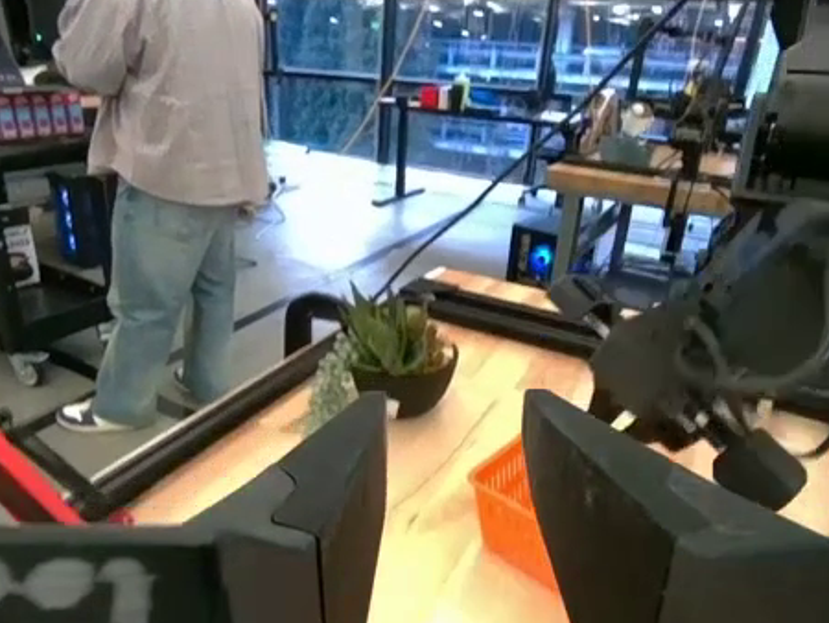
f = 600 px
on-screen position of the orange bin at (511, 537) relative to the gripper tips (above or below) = below
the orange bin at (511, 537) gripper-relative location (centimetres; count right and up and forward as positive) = (+6, -21, +22)
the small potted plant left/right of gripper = left
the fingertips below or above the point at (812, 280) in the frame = below
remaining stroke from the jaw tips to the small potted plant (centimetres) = 37
